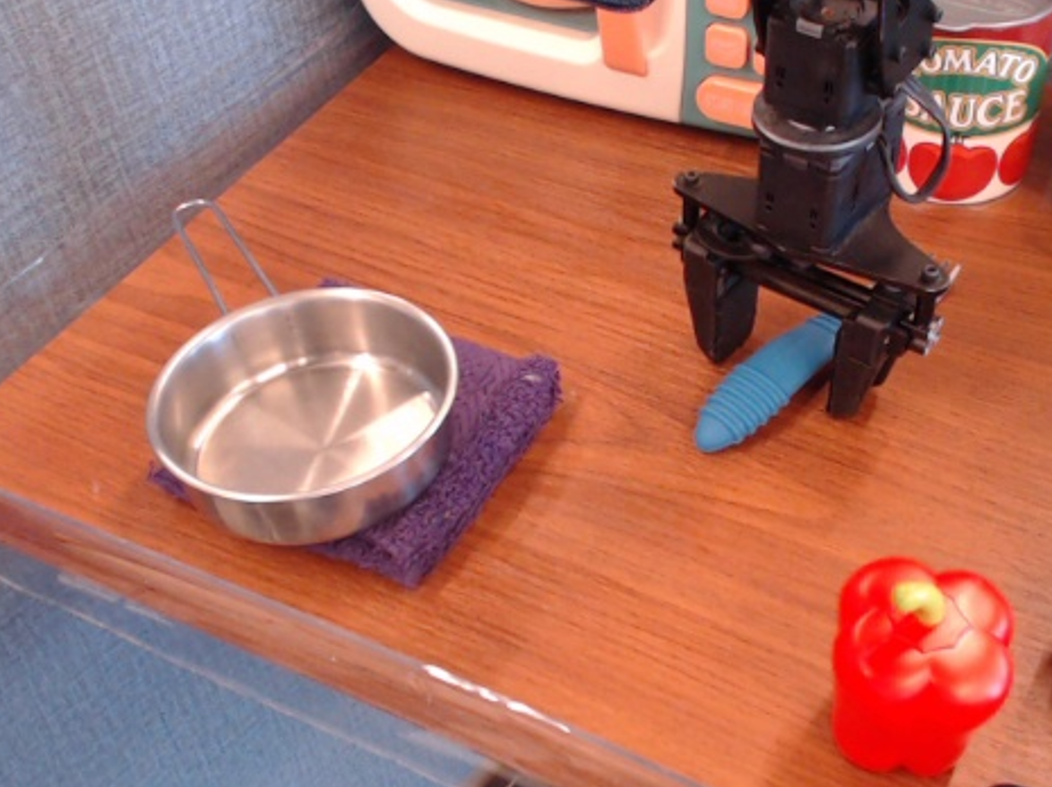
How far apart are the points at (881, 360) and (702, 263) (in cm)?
7.1
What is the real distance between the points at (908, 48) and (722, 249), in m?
0.100
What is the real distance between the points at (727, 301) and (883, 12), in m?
0.140
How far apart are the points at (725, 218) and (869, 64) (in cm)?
8.8
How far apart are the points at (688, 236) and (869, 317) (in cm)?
7.2
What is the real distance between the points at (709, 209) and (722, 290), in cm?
2.9
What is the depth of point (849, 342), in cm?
45.6
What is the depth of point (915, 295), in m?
0.454
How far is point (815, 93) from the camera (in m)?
0.406
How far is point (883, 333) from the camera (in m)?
0.446
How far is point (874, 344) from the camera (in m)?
0.450
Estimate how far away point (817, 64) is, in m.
0.399
